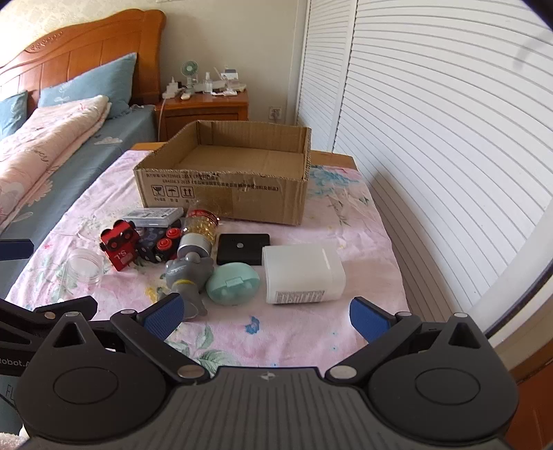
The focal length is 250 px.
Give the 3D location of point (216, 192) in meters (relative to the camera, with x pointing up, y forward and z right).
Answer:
(0.060, 0.342, -0.070)

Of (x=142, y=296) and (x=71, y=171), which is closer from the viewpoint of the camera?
(x=142, y=296)

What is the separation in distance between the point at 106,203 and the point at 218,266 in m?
0.264

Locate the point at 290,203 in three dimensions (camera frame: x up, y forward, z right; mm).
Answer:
(46, 338, 30)

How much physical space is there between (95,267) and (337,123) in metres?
0.856

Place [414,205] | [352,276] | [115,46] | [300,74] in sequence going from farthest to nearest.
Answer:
[300,74] → [115,46] → [414,205] → [352,276]

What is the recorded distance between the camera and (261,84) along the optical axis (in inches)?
55.68

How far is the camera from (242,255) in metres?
0.316

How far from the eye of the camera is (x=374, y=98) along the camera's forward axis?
1.887 ft

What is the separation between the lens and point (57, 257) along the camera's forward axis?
29.8 cm

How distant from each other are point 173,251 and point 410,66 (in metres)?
0.579

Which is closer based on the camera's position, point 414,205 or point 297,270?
point 297,270

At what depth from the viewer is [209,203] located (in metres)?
0.345

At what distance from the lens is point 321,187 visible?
45.4 centimetres

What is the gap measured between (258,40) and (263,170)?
1291 millimetres

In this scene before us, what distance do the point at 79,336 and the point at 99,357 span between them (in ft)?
0.077

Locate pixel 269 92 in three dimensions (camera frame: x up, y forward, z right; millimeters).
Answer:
(918, 1455, 12)

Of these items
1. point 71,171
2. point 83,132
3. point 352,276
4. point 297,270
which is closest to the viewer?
point 297,270

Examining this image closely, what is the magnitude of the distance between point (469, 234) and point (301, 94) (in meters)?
1.347

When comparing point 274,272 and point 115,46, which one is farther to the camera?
point 115,46

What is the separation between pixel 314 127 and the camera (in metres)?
1.185

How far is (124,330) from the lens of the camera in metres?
0.071

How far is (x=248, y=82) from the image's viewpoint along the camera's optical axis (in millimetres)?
1394
